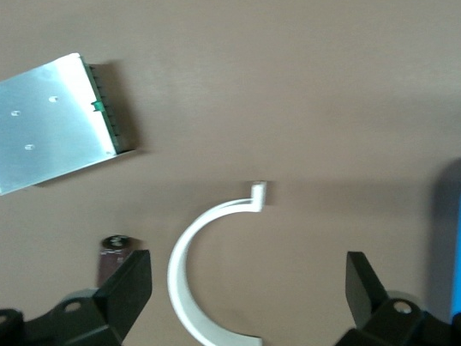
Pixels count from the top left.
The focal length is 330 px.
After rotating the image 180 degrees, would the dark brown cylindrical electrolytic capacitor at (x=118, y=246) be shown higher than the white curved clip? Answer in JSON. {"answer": "no"}
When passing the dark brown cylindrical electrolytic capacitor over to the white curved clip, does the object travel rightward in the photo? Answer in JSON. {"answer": "yes"}
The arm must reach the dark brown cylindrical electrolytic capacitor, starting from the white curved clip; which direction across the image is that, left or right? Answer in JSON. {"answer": "left"}
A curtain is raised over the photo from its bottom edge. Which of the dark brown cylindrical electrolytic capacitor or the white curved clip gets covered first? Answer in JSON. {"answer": "the white curved clip"}
